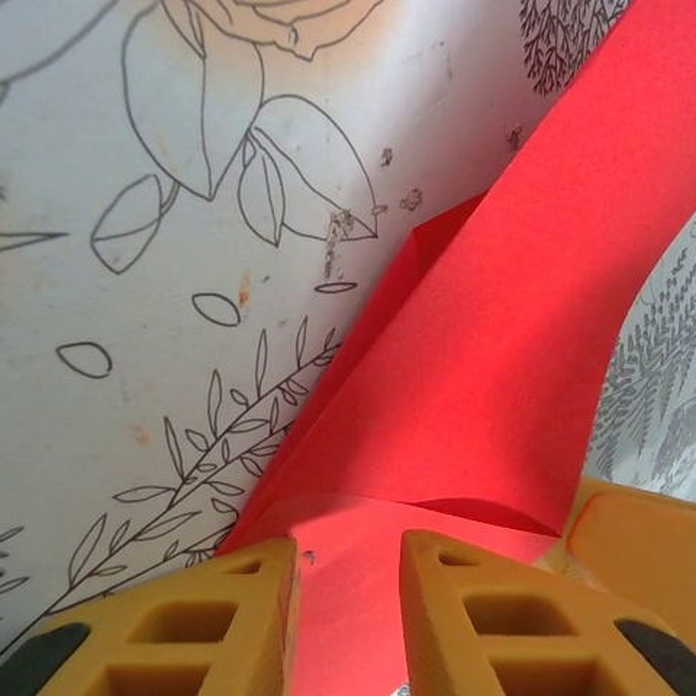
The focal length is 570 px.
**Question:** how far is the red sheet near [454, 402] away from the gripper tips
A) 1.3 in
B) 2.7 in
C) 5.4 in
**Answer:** A) 1.3 in

